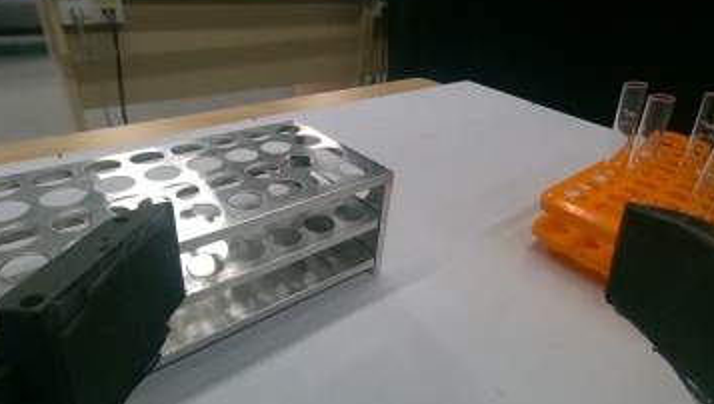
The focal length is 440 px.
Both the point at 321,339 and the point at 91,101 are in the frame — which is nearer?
the point at 321,339

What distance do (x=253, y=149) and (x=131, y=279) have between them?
7.92 inches

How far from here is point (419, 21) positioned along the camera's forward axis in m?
1.52

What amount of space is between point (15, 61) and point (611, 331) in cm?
409.2

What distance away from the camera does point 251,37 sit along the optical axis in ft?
5.53

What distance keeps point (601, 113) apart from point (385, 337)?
1.17 metres

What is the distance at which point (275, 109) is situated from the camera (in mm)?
608

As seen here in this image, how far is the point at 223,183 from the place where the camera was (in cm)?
22.6

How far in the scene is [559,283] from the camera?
11.68 inches

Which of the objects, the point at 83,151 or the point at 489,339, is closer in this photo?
the point at 489,339

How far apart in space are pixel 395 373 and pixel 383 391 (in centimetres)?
1.3

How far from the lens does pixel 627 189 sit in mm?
323

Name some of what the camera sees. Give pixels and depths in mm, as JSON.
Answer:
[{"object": "metal rack", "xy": [225, 189], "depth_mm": 222}, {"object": "orange rack", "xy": [585, 211], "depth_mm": 286}]

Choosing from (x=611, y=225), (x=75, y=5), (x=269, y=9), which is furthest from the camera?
(x=269, y=9)

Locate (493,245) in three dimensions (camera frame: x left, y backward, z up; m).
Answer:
(-0.103, -0.330, -0.033)

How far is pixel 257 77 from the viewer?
1.79 metres

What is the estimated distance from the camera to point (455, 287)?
0.28 m

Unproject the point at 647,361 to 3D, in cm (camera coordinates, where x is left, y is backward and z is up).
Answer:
(-16.3, -24.4, -8.9)
